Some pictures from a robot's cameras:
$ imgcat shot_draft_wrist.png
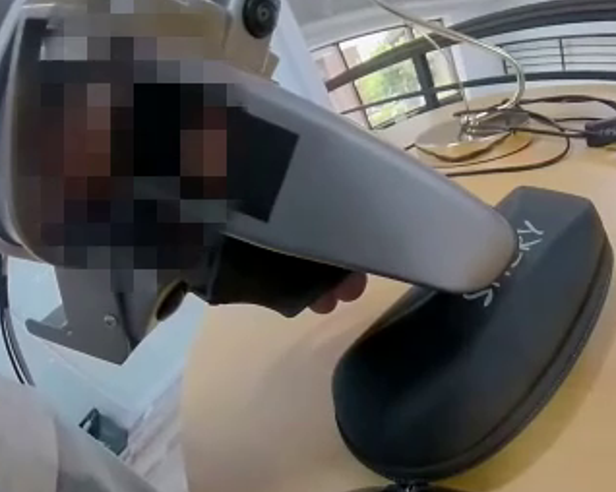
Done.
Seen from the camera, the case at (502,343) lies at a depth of 0.07 metres.
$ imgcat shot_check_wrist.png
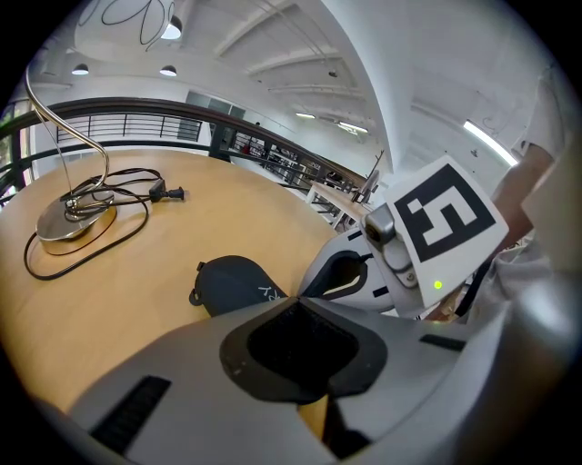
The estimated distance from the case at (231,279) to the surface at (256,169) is 5.05 metres.
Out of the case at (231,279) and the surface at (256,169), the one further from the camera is the surface at (256,169).
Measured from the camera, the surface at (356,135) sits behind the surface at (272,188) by 3.90 metres.
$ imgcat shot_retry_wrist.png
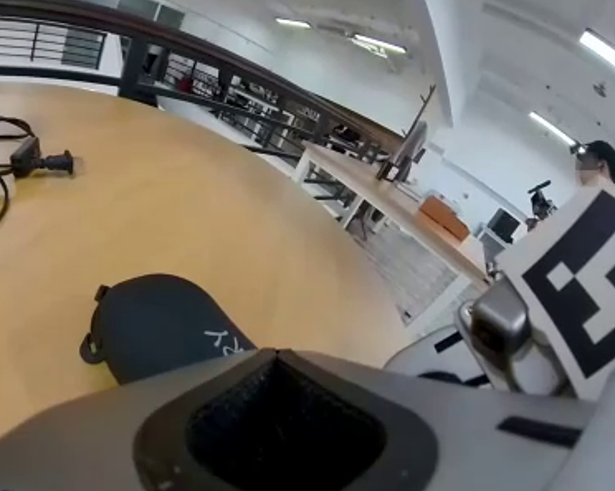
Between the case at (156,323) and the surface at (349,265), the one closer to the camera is the case at (156,323).
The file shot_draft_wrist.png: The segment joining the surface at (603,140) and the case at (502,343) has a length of 0.32 metres.
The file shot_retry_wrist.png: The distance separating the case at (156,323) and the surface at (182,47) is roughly 1.02 metres.
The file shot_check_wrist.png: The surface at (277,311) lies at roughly 0.08 metres from the camera.
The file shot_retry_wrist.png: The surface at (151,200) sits 0.24 metres from the camera.
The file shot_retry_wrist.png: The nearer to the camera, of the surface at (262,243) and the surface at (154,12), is the surface at (262,243).
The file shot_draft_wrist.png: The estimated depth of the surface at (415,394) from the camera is 0.07 metres.
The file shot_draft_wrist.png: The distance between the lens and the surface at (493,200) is 0.22 metres.
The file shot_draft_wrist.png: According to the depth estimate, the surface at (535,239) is 0.09 metres from the camera.
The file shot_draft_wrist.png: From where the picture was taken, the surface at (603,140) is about 0.21 metres away.
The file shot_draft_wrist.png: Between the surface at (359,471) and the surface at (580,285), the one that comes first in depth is the surface at (580,285).
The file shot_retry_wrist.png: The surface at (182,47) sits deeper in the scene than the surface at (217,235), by 0.41 metres.
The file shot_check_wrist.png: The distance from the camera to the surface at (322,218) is 0.49 metres.
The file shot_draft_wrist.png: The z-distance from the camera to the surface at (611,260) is 0.08 metres.
